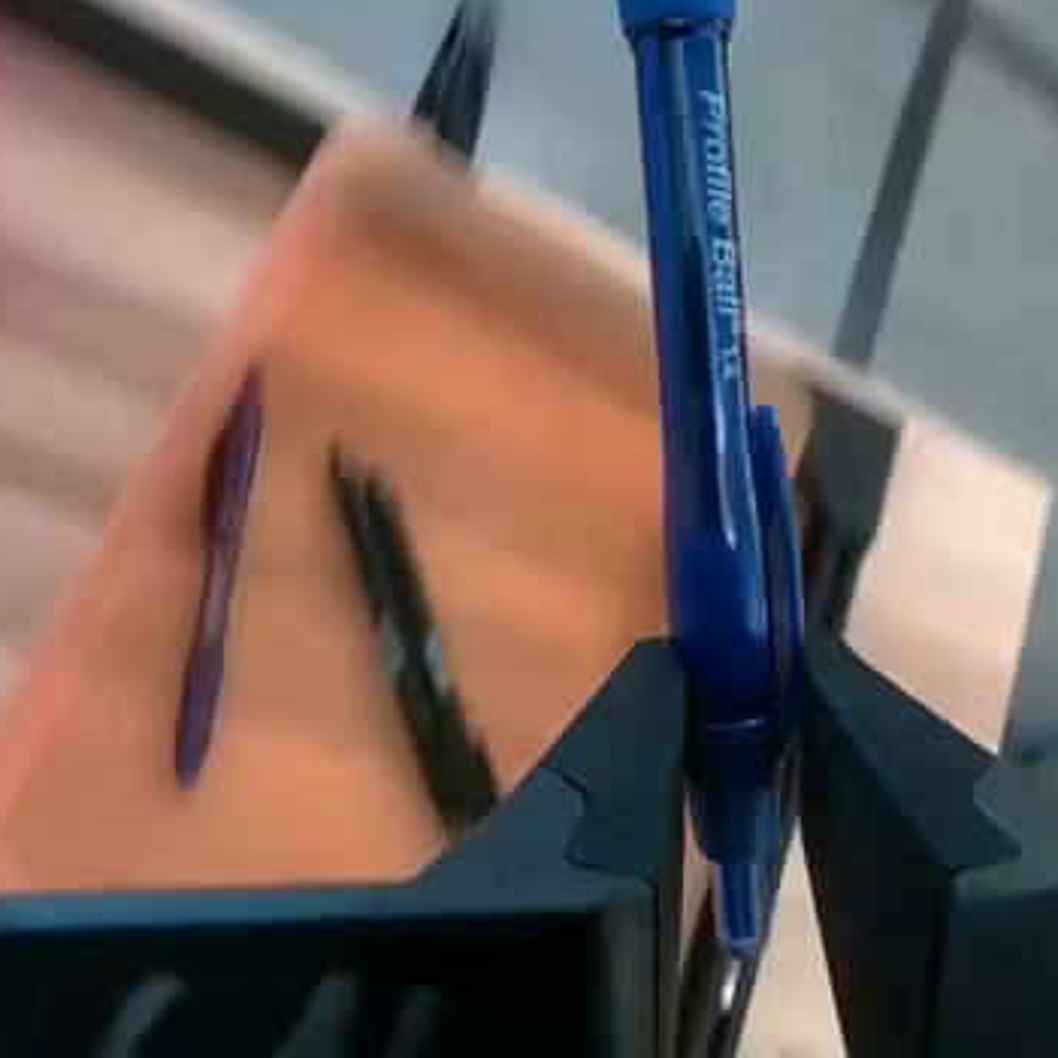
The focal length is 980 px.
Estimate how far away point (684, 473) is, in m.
0.098
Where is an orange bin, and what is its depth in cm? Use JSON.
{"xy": [436, 321], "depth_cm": 37.3}
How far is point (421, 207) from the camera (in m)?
0.341
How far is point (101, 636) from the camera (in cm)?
31.2
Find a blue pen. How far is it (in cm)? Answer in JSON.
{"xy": [726, 479], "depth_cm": 9.7}
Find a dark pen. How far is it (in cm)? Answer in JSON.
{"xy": [234, 454], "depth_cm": 32.8}
